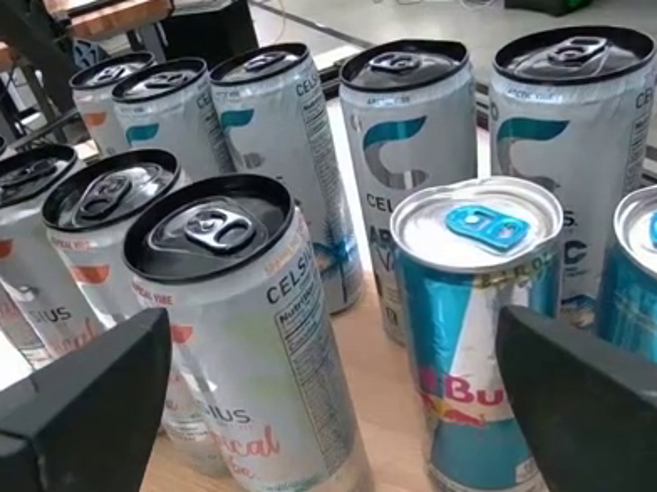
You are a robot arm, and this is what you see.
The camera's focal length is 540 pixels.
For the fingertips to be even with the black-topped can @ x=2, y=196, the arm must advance 11.4 cm.
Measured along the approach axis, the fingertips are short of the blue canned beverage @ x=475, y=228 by 6.1 cm.
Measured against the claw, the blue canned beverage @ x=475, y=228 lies right.
